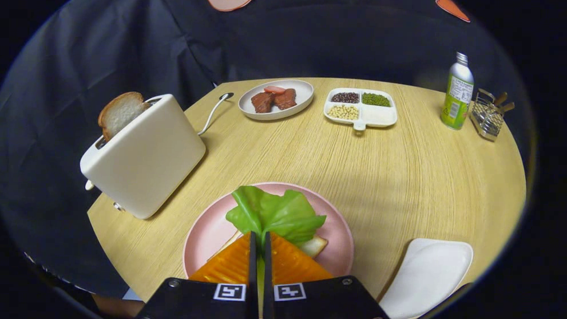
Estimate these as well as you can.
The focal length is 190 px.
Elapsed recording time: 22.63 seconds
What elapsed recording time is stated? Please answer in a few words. 22.63 seconds
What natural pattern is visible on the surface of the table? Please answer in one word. Woodgrain
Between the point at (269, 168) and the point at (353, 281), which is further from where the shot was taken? It would be the point at (269, 168).
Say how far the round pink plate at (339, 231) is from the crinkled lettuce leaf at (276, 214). Somewhere around 87 millimeters.
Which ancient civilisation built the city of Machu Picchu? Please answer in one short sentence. Machu Picchu was built by the Inca civilisation.
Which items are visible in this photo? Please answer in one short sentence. The view includes a toaster with bread, a lettuce leaf on a pink plate, a plate of reddish-brown food, a divided dish, a bottle, a wire holder and a white tray.
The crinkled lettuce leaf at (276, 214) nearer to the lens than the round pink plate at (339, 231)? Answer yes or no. yes
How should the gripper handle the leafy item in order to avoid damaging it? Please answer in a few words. Gently, with a light grip.
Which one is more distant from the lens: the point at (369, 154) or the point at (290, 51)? My answer is the point at (290, 51).
